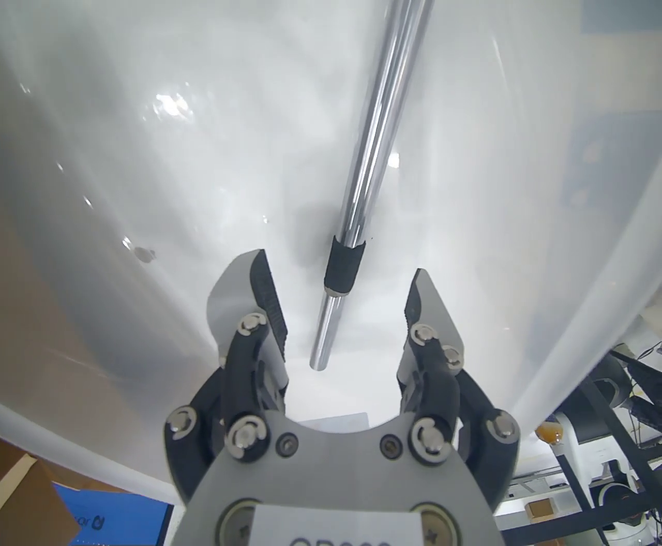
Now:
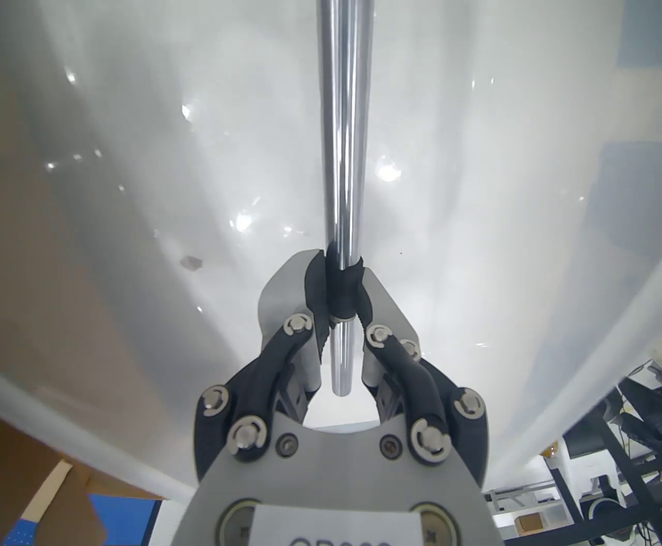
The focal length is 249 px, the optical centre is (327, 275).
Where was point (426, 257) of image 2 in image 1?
[392, 237]
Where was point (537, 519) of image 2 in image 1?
[547, 505]
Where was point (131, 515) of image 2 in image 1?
[145, 510]
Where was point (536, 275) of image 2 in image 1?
[518, 253]
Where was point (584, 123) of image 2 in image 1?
[553, 76]
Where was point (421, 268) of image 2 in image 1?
[389, 249]
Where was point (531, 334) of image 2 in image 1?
[520, 317]
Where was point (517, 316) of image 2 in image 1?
[501, 298]
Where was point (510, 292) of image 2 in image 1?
[491, 272]
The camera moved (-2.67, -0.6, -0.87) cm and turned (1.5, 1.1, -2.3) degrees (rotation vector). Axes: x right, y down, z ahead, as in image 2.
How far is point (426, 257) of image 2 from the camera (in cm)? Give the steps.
Same point in image 1: (392, 237)
Lens distortion: small
Without the rotation = (392, 237) rotated by (-1.5, -1.1, 2.3) degrees = (388, 246)
Disparity in x = 388 - 426 = -38 px
Pixels from centre = 388 - 327 = 61 px
Depth = (focal length * move right - pixels from centre * move ahead) / disparity = (249 * (-2.67) - 61 * (-0.87)) / (-38) = (-664.83 - (-53.07)) / (-38) = -611.76 / (-38) = 16.1 cm
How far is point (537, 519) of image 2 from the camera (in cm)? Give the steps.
Same point in image 1: (547, 505)
Lens distortion: too large to triangulate
Depth by eye ≈ 148.7 cm
